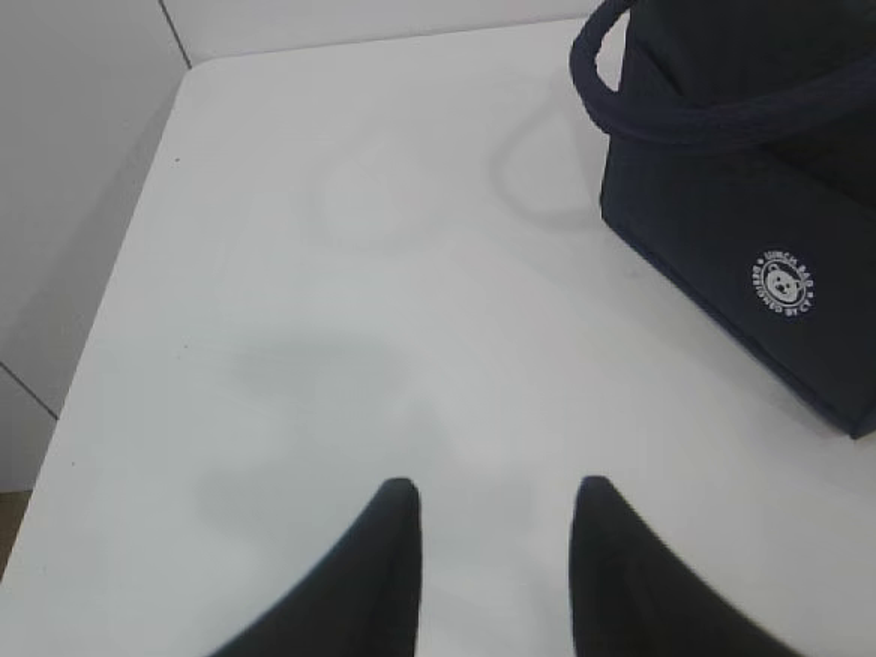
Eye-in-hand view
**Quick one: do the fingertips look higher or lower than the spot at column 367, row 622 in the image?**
higher

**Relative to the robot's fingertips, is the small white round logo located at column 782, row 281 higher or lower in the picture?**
higher

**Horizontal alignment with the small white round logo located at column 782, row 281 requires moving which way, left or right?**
right

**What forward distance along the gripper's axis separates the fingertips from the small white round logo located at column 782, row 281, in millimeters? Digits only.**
245

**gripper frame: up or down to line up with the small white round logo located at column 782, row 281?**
down

